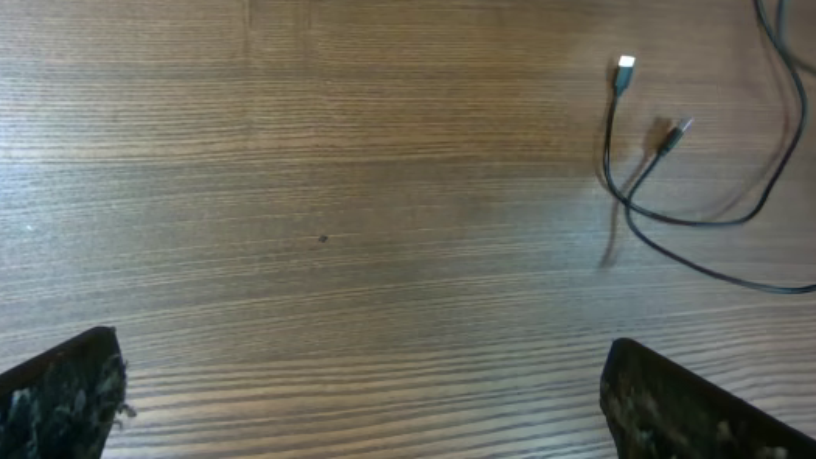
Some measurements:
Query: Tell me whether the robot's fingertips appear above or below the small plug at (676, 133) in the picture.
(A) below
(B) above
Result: A
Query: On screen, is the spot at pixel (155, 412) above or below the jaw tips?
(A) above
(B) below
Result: B
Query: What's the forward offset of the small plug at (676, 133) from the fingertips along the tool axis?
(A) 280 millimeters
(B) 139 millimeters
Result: A
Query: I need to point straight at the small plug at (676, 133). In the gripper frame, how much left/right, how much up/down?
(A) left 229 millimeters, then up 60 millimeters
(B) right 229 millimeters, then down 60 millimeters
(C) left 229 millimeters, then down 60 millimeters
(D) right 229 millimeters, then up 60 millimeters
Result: B
